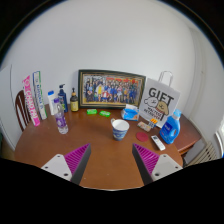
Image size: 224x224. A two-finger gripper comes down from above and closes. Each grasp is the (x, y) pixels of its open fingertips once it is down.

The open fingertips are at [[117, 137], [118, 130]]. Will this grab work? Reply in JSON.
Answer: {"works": true}

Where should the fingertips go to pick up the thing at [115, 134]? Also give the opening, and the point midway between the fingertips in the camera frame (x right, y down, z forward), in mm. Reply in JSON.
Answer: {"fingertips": [[111, 131], [127, 133]], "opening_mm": 90, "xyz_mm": [37, 115, 466]}

